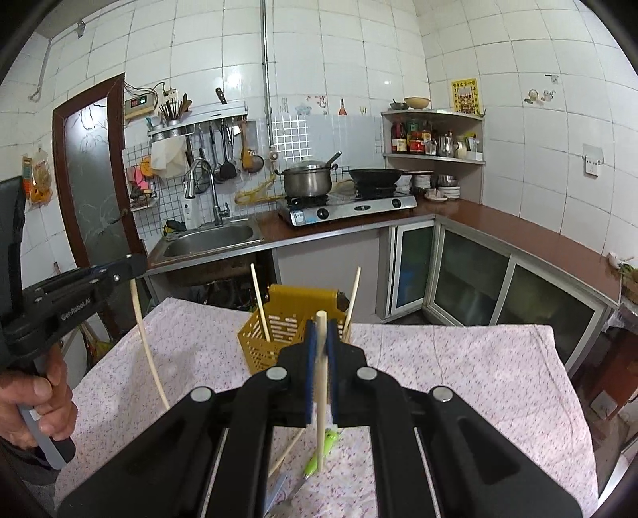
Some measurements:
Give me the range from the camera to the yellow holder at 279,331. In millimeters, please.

403 mm

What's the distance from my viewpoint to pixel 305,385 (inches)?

3.0 in

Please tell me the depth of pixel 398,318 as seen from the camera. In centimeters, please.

155.3 cm

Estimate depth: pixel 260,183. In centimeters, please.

141.7 cm

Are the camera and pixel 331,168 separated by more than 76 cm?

yes

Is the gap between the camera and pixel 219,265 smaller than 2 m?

yes

